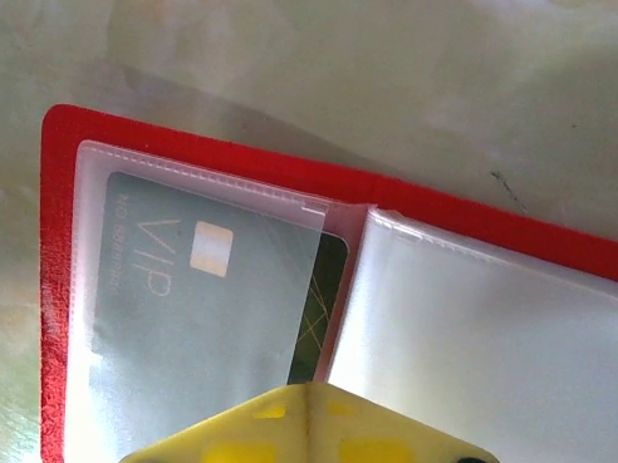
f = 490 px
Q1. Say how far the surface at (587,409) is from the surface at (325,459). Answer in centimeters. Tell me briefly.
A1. They're about 5.4 cm apart.

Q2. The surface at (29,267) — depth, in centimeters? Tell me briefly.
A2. Its depth is about 14.9 cm.

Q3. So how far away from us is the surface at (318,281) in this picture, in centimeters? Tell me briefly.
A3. It's roughly 10.1 cm from the lens.

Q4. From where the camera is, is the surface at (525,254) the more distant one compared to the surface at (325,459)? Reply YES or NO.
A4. YES

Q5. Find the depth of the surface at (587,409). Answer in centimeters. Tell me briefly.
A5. Roughly 9.0 cm.

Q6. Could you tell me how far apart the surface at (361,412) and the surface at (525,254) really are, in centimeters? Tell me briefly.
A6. roughly 4.0 cm

